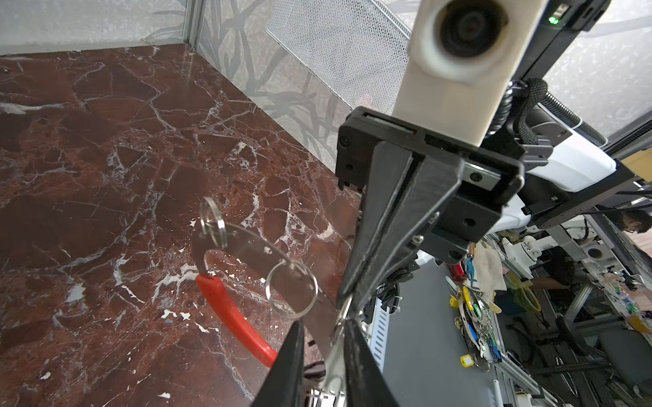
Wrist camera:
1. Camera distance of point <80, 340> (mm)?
about 258 millimeters
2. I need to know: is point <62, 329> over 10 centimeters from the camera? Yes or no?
yes
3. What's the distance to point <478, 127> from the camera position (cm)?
about 11.4 centimeters
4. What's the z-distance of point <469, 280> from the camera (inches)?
about 29.4 inches
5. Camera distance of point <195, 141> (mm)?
about 493 millimeters
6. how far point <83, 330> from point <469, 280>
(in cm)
about 89.8 centimeters
